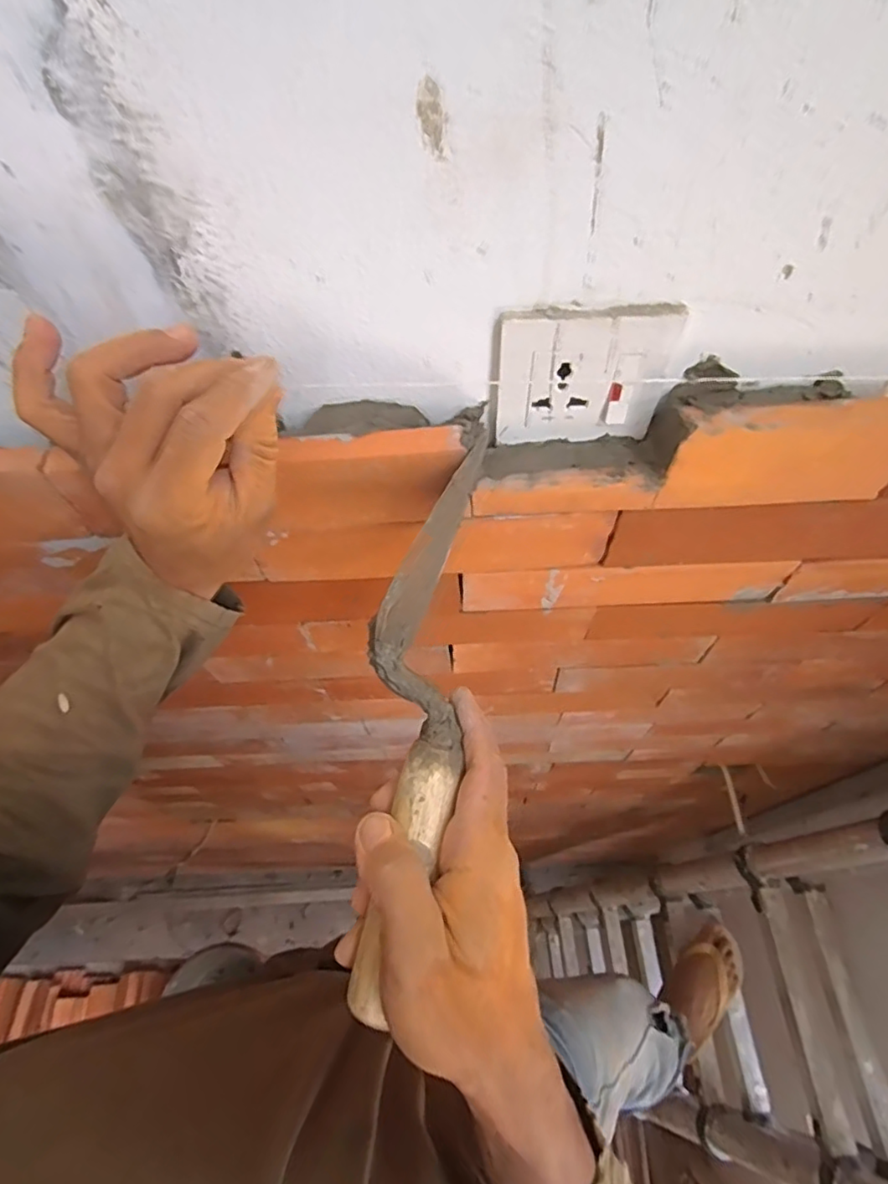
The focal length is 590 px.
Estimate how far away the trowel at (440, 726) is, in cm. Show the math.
Opposite edges: (485, 413), (379, 1031)
Actual size ≈ 30.0 cm
Apparent size = √((485 − 379)² + (1031 − 413)²) = 627 px
Depth = focal length × actual size / apparent size = 590 × 30.0 / 627 = 28.2 cm
